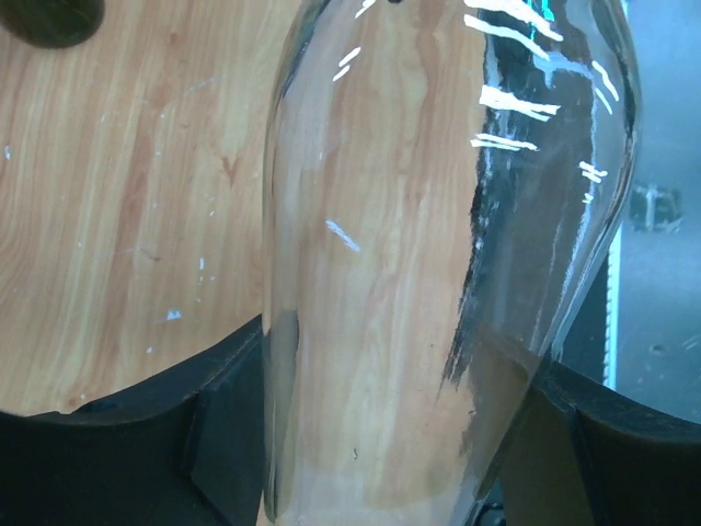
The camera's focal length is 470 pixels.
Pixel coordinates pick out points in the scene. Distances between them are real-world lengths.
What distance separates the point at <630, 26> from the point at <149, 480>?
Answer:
54.5 centimetres
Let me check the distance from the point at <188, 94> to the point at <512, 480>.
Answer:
35.5 centimetres
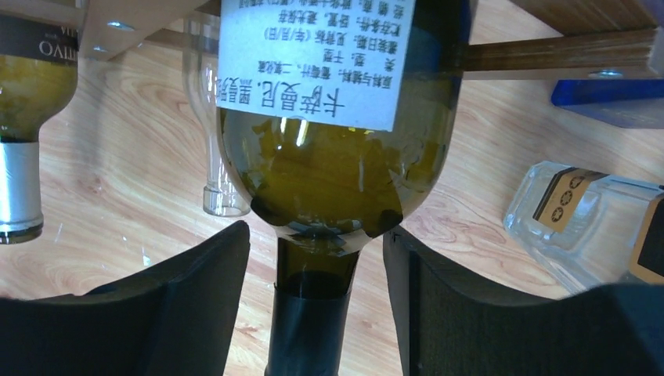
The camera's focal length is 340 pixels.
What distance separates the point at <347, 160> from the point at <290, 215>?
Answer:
2.3 centimetres
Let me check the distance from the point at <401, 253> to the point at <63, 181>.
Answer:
33.9 centimetres
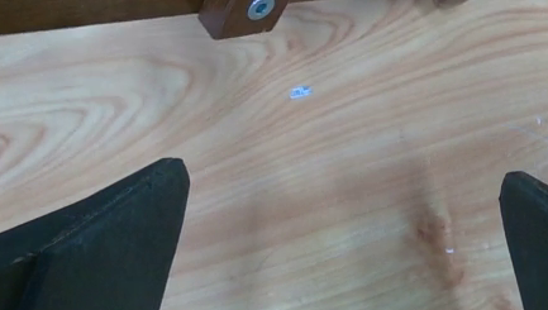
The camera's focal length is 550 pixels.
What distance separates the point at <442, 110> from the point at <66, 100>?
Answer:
16.0 centimetres
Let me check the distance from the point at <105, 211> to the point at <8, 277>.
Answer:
3.2 centimetres
